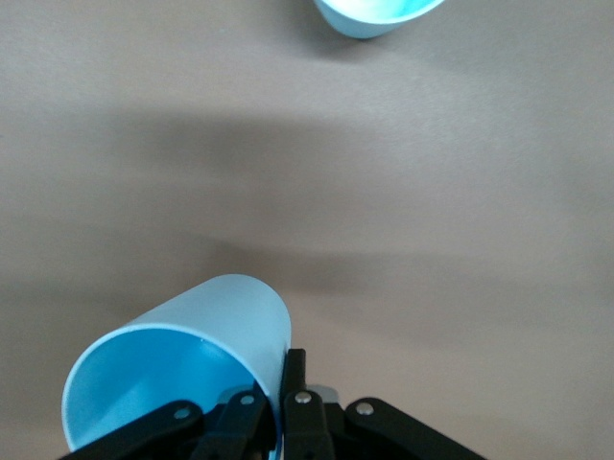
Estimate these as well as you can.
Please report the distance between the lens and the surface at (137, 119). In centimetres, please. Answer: 24.5 cm
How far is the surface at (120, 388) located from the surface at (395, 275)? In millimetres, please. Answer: 185 mm
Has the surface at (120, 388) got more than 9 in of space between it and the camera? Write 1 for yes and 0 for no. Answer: 0
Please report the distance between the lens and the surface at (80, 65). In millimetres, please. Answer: 236 mm
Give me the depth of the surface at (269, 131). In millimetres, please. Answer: 244 mm
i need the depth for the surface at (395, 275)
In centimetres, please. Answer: 26.9 cm
